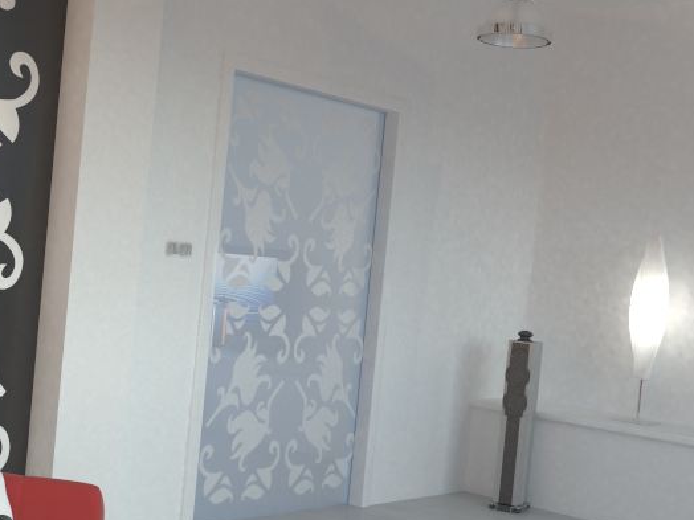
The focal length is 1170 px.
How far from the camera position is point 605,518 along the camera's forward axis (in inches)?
296

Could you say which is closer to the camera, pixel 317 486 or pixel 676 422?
pixel 317 486

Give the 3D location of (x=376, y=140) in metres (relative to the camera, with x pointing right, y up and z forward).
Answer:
(0.18, 0.74, 7.33)

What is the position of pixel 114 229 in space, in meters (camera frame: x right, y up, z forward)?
(-1.08, 0.14, 5.42)

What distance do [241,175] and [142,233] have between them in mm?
1030

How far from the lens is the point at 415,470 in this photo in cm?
774

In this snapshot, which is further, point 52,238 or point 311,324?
point 311,324

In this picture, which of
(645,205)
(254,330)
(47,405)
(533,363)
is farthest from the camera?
(645,205)

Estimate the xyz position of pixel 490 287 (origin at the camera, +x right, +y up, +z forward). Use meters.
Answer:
(1.01, -0.20, 8.28)

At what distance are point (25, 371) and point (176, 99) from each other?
1.57 meters

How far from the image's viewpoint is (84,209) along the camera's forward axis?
528 centimetres

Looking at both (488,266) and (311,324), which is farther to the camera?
(488,266)

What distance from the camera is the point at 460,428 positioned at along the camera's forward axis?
8114 mm

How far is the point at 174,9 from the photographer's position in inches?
231

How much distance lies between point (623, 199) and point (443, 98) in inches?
61.4

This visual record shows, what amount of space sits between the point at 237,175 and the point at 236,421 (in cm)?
137

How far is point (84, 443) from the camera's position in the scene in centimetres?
537

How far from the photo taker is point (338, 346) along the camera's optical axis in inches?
283

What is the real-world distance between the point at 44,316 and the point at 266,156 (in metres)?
1.76

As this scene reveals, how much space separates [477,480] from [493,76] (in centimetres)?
280

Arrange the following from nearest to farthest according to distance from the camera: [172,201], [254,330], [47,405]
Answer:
[47,405], [172,201], [254,330]

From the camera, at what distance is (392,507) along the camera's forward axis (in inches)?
291

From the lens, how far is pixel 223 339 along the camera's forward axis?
643 cm
